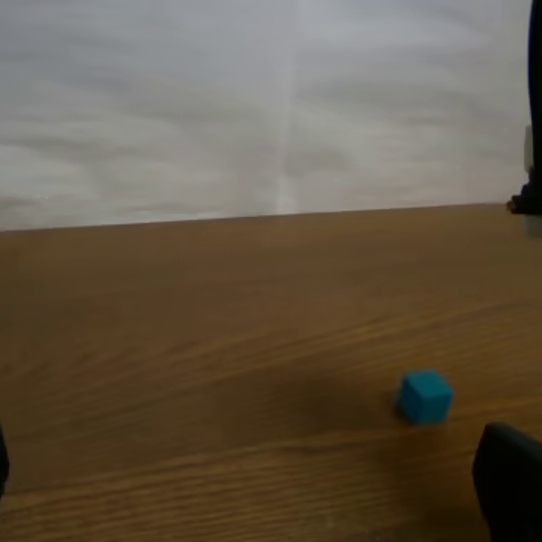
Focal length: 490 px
### gripper aperture needed for the blue cube in cm?
4 cm

